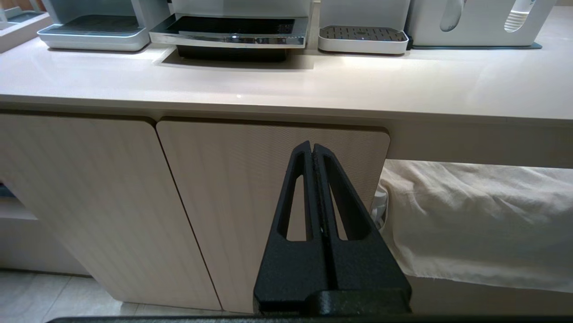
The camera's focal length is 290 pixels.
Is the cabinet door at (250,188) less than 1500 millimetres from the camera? yes
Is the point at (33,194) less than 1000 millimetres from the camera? yes
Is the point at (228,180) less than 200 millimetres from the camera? no
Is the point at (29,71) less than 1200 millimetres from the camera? yes
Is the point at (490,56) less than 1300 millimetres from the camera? yes
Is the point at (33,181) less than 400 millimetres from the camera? no
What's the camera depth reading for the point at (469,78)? 545 millimetres
